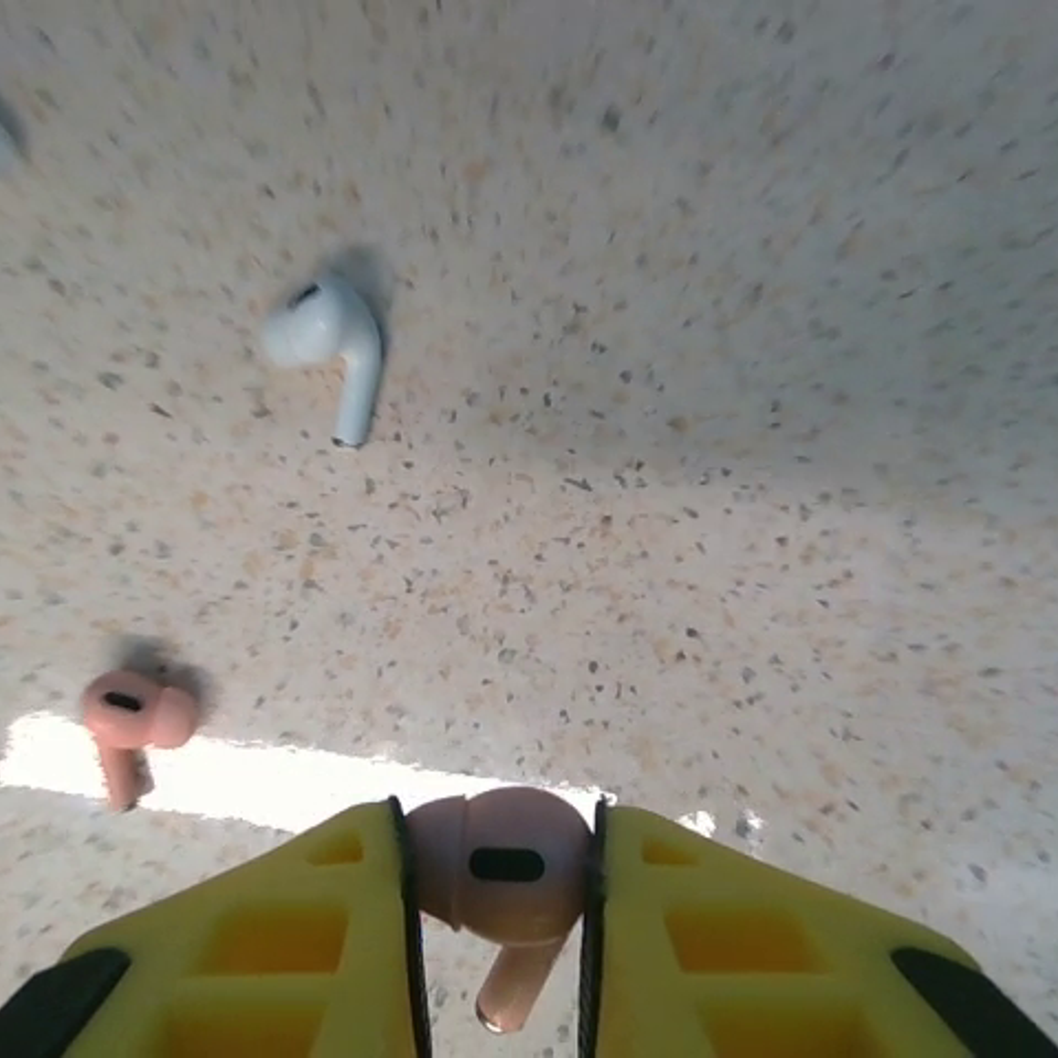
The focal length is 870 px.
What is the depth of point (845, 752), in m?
0.177
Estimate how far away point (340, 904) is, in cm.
6.9
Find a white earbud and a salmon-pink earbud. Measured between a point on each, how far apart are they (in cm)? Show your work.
White earbud: pixel (325, 320), depth ≈ 15.5 cm
Salmon-pink earbud: pixel (133, 715), depth ≈ 17.2 cm
Gap in the image plane ≈ 8.6 cm
Depth gap = 17.2 - 15.5 = 1.7 cm
Distance = sqrt(gap in the image plane^2 + depth gap^2) = sqrt(8.6^2 + 1.7^2) = 8.8 cm
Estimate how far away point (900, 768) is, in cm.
17.7
